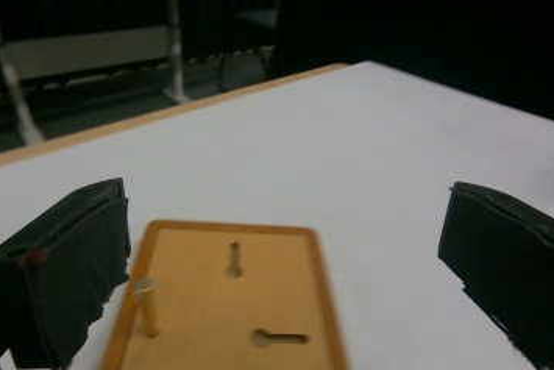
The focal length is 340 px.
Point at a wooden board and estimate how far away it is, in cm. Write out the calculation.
Position in the image: (217, 303)
Edge pixels: (125, 295), (328, 295)
Size in the image = 328 - 125 = 203 px
True size ≈ 11.8 cm
Depth = focal length × true size / size in the image = 340 × 11.8 / 203 = 19.8 cm
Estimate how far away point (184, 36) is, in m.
2.222
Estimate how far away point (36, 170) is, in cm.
31.2
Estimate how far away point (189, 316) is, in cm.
18.4
